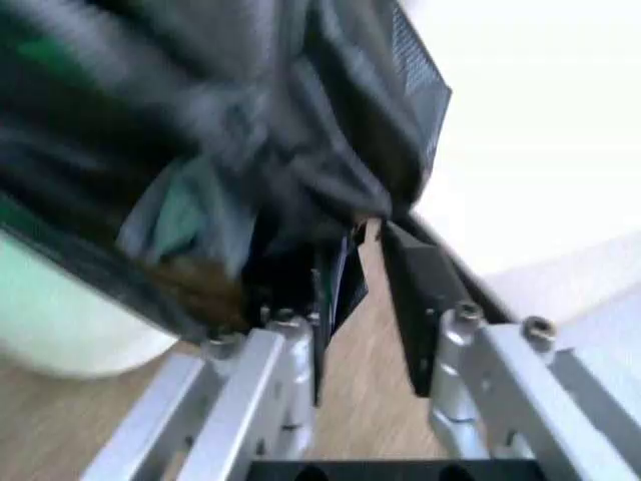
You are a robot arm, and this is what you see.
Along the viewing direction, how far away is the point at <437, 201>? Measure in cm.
Roughly 48.5cm from the viewpoint.
